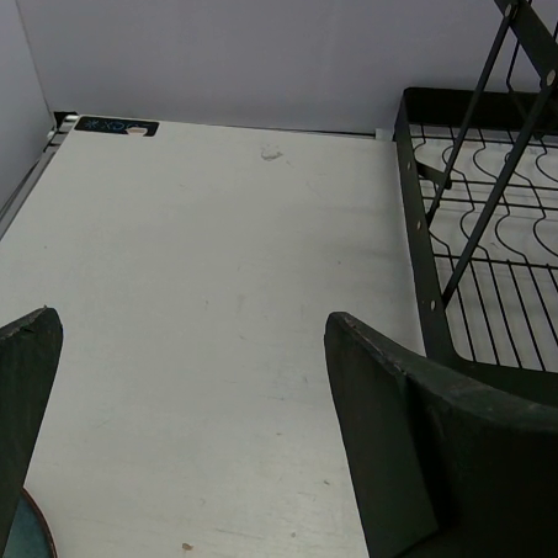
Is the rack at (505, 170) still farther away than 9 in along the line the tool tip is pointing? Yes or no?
no

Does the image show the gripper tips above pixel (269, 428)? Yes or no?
Yes.

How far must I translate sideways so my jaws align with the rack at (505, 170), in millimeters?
With respect to the gripper tips, the lateral displacement of the rack at (505, 170) is 188 mm right.

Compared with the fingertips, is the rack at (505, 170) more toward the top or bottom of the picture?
The rack at (505, 170) is closer to the top edge than the fingertips.

